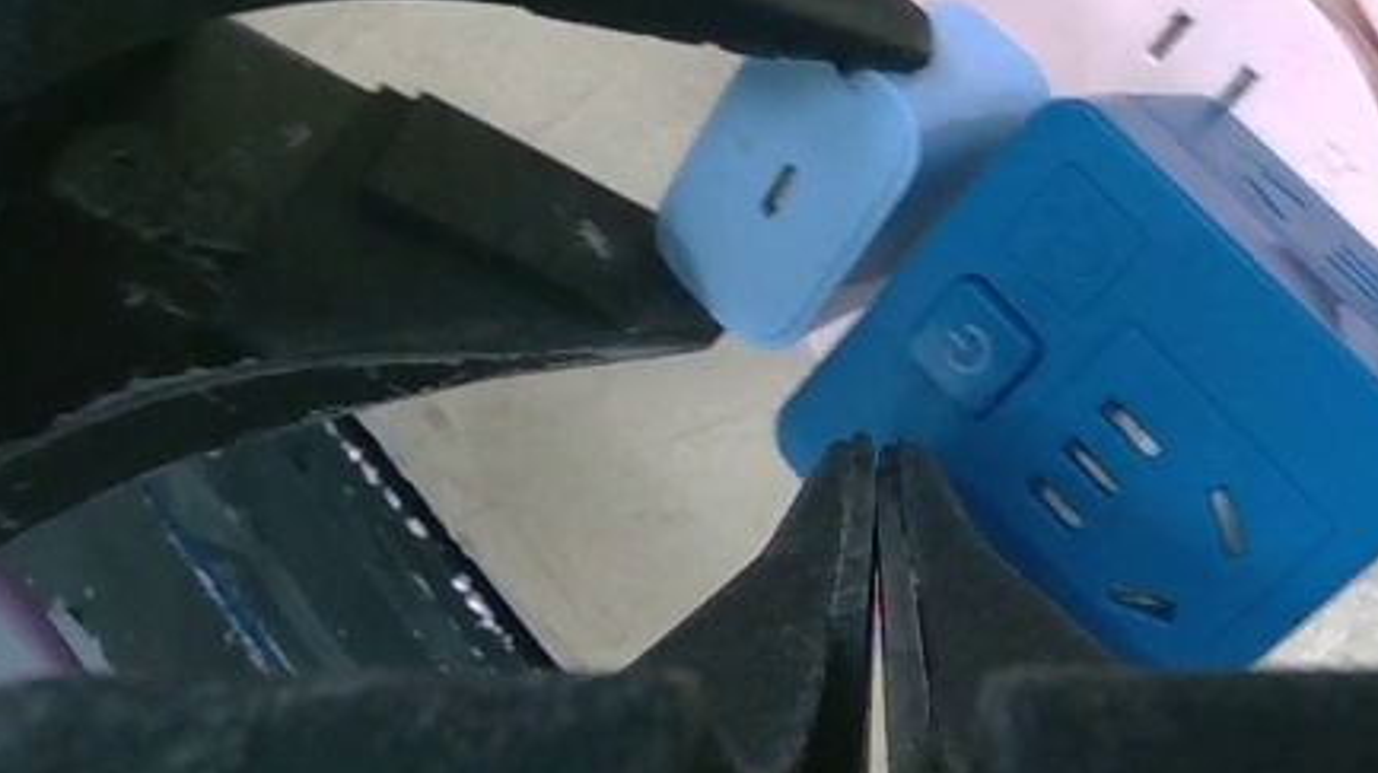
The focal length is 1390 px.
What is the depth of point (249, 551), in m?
0.341
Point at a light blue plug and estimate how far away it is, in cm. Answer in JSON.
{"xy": [829, 160], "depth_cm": 17.2}
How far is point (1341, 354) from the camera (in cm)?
14.1
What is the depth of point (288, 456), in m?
0.333
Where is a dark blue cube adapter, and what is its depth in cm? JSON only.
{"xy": [1185, 383], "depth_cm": 14.7}
